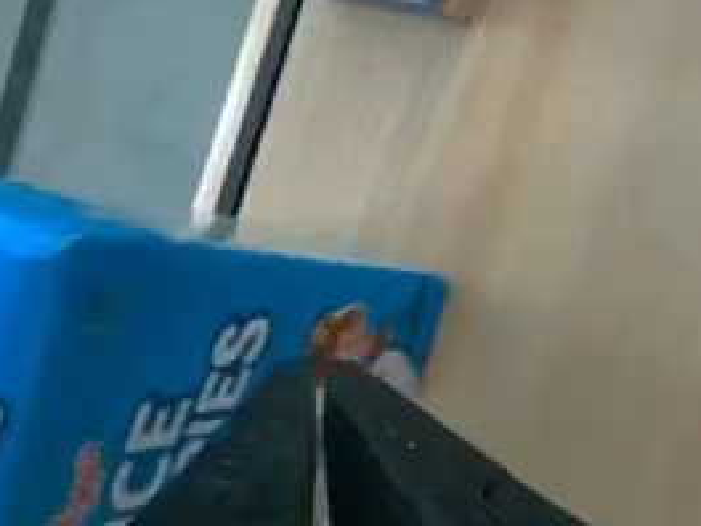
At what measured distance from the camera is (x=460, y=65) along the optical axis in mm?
203

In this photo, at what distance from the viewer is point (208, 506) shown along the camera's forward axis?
2.65 inches

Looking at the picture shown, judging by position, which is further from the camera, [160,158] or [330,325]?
[160,158]

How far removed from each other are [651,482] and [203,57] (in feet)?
4.035

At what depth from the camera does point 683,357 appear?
0.179 metres

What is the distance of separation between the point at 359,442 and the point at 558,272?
11.7 centimetres

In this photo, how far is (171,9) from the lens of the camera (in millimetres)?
1351

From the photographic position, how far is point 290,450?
3.12 inches

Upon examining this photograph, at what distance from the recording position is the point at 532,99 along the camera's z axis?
0.640ft

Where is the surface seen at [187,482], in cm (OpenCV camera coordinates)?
(-1.4, 1.8, 7.1)

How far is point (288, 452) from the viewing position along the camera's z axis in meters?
0.079

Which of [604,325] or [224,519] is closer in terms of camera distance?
[224,519]

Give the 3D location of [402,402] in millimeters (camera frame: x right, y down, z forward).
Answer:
(5, 15, 93)

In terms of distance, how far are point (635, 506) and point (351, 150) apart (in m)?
0.101

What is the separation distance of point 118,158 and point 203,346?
4.374ft

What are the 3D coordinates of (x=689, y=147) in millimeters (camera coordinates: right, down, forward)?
(67, -23, 181)

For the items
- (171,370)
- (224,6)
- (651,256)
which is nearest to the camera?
(171,370)

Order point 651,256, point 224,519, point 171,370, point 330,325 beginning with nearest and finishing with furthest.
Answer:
point 224,519 < point 171,370 < point 330,325 < point 651,256

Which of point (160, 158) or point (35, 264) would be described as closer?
point (35, 264)

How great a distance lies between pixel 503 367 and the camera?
0.195 meters

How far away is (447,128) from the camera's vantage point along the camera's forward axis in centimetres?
20.4

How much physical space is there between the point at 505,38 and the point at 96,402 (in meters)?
0.133

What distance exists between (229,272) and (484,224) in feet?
0.294
